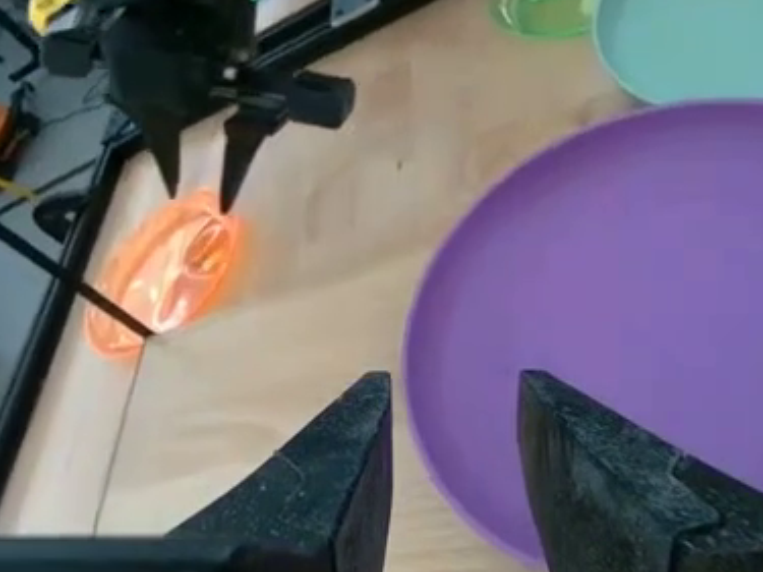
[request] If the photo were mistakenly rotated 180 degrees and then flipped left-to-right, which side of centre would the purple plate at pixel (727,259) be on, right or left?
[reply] right
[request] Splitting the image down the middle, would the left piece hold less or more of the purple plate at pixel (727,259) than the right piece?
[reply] less
